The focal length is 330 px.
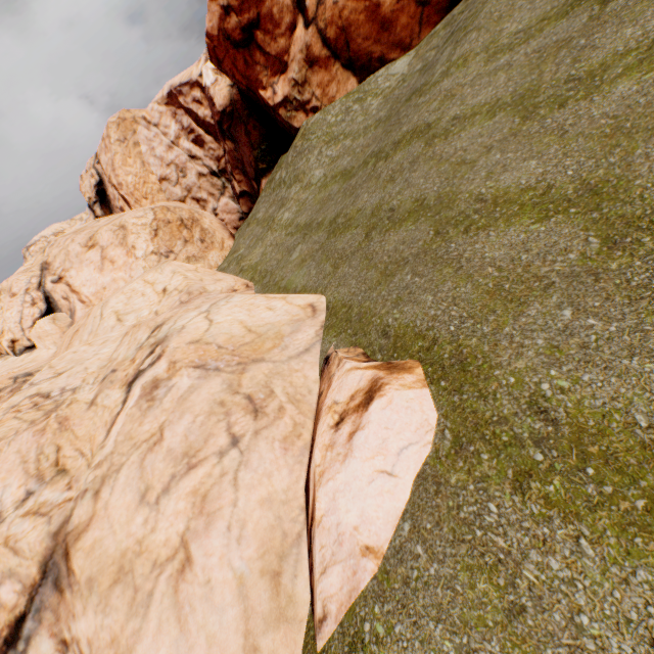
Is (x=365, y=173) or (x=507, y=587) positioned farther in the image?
(x=365, y=173)

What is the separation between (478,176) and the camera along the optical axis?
6.76m

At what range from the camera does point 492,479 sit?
3324 mm

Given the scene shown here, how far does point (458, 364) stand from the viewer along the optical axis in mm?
4414

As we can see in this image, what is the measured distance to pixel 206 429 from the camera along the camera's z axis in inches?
249

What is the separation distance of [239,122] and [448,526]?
1440 inches

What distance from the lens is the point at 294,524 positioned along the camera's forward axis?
15.7ft

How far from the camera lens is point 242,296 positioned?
10.4 metres

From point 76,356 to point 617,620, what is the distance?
15.9 metres

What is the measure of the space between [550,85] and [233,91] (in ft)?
108

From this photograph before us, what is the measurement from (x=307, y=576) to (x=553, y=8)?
1371 centimetres

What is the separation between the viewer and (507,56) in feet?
29.4

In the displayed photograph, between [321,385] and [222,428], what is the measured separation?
6.86 ft

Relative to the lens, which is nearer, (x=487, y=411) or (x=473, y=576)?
(x=473, y=576)

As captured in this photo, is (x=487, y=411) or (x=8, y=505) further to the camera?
(x=8, y=505)

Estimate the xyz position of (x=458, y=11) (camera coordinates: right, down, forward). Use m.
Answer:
(6.51, -15.64, 16.22)

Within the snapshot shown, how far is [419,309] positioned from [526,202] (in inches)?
95.0

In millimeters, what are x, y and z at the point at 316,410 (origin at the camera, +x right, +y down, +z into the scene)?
(-201, 1559, 6121)

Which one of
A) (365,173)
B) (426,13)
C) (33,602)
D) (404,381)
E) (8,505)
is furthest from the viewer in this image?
(426,13)

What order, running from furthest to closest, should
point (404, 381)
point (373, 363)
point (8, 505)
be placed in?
point (8, 505), point (373, 363), point (404, 381)

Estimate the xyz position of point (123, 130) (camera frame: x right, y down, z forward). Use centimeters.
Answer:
(-3417, -3297, 5481)

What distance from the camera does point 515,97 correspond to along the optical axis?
7.55 m

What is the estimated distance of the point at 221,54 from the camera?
81.5ft
